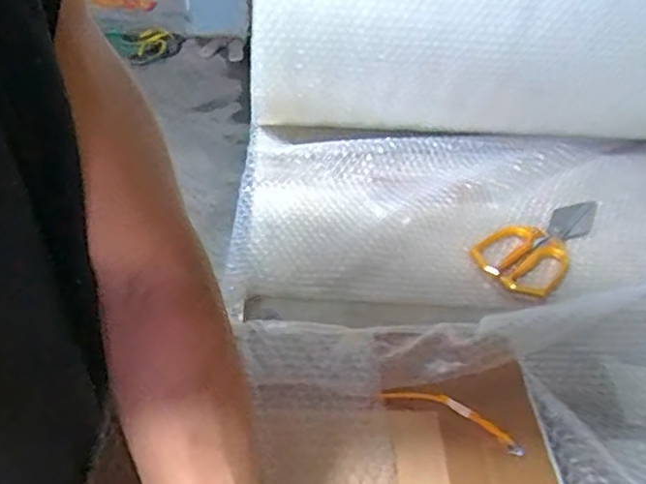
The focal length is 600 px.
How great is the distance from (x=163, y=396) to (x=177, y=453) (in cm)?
3.1

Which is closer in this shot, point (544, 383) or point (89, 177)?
point (89, 177)

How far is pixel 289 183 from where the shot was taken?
806 mm

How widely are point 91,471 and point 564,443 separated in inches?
15.03

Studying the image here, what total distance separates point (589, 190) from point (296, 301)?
44.7 centimetres

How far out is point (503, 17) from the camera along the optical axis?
0.660 m

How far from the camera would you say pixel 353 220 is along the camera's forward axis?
775 mm

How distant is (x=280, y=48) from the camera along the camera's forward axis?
0.680 metres

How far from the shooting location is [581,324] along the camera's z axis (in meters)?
0.627

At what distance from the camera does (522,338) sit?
57.8 centimetres

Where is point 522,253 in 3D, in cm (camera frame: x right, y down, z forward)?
(24.1, 1.3, 74.0)

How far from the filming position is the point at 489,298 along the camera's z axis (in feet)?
2.247

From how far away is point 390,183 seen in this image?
82.4cm

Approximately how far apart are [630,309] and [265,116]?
494 mm

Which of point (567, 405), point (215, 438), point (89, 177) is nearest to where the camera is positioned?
point (89, 177)

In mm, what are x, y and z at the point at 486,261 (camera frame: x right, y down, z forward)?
(193, 23, 721)

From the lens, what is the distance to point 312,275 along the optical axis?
69.5 cm

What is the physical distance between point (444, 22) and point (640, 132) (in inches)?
14.06

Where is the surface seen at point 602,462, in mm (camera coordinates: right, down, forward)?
(226, 178, 497)

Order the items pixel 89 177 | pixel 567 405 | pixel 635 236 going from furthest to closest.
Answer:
pixel 635 236 → pixel 567 405 → pixel 89 177

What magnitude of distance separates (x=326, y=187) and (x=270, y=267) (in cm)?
17.1

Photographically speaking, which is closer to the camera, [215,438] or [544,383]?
[215,438]

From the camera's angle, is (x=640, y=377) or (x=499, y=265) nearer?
(x=640, y=377)
